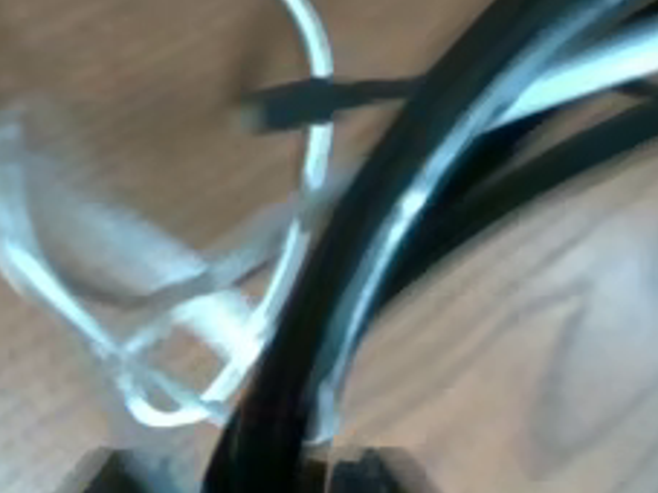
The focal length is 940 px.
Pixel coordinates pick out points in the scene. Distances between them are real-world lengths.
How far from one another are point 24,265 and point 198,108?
57 mm

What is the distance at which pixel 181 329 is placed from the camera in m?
0.22

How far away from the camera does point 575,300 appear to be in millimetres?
327

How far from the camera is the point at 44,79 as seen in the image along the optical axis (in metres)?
0.20

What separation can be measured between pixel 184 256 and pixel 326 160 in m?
0.05

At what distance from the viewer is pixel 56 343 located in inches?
7.96

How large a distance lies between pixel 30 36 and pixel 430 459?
0.546 feet

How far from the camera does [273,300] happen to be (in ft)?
0.79

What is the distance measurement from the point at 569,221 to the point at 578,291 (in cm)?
2.4

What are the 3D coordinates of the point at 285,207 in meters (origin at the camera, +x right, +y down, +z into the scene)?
(-0.012, -0.010, 0.243)

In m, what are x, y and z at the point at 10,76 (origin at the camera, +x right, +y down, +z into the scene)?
(-0.067, -0.036, 0.191)

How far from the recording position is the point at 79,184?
204 mm

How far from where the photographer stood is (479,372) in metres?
0.29

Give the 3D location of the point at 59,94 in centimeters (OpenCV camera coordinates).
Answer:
(-5.9, -3.3, 19.9)

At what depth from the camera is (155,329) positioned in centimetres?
21.8

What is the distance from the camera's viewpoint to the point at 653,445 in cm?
36.3

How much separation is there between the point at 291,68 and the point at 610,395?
0.18 metres

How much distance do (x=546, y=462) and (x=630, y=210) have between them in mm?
95
